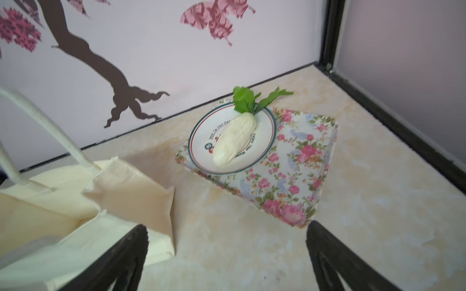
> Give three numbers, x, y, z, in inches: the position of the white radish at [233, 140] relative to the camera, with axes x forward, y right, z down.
12.4, 0.5, 0.0
